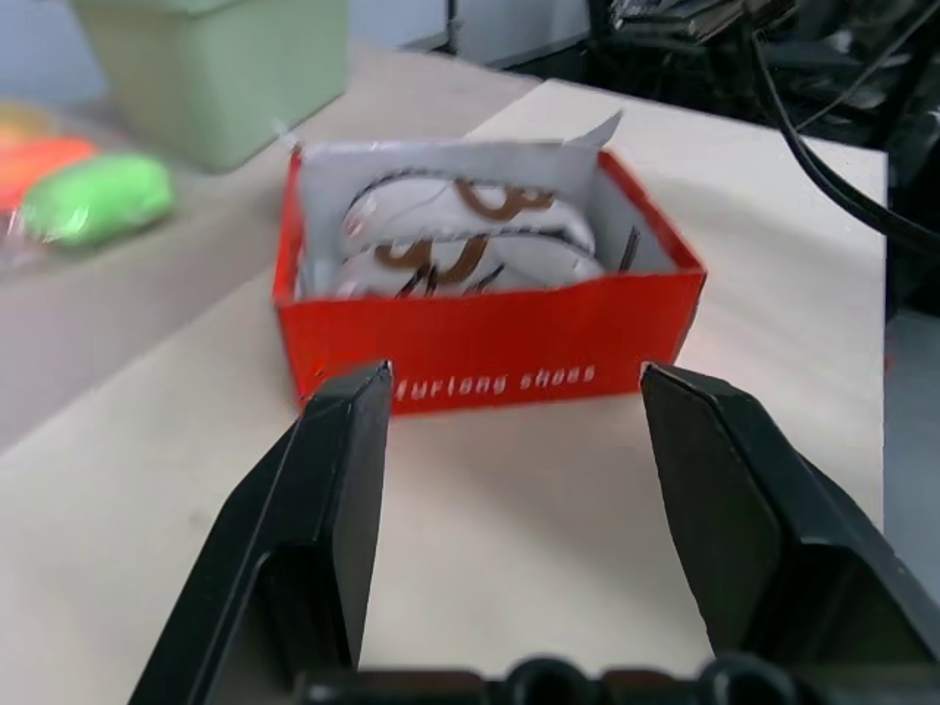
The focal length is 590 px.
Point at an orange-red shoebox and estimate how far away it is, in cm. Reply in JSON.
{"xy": [576, 341], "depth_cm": 27.8}
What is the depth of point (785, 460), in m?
0.07
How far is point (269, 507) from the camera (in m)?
0.06
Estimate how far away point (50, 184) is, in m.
0.38
